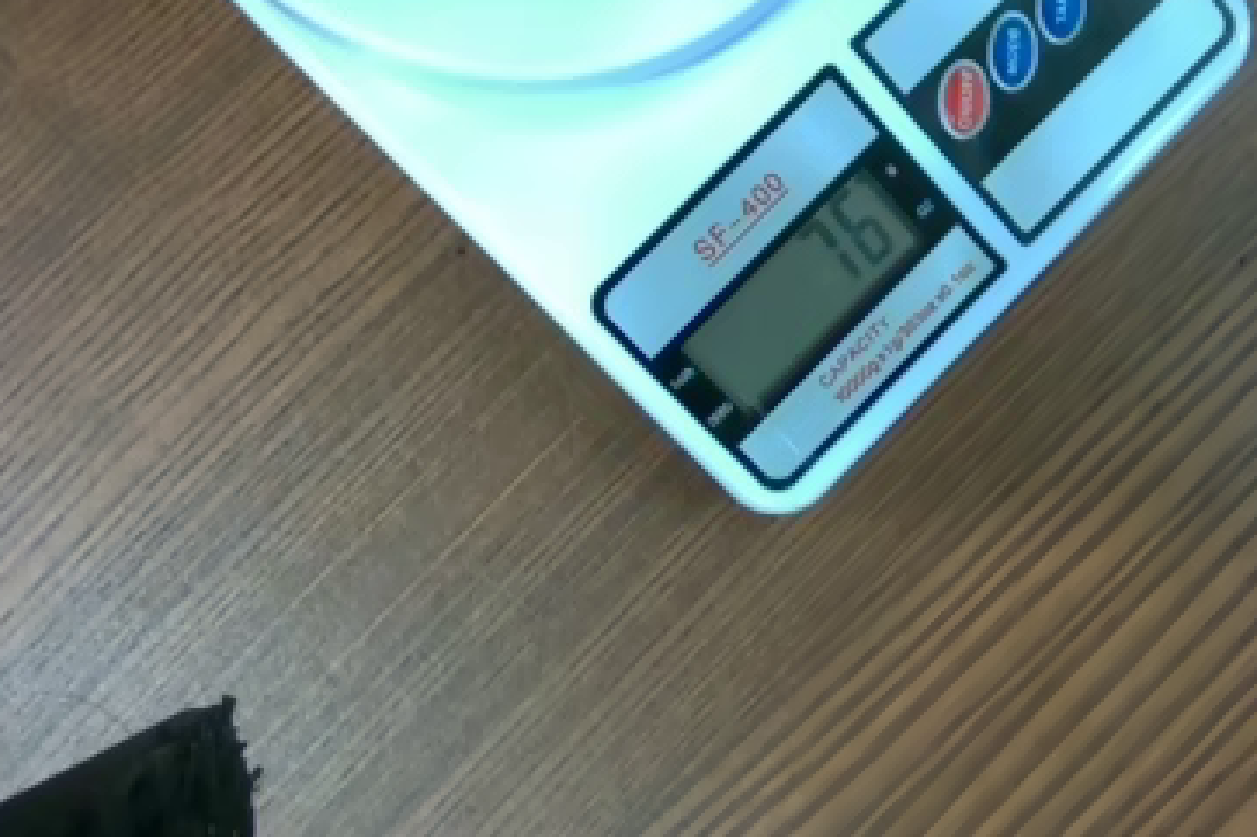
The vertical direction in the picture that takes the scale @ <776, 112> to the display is down.
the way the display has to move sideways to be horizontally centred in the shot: left.
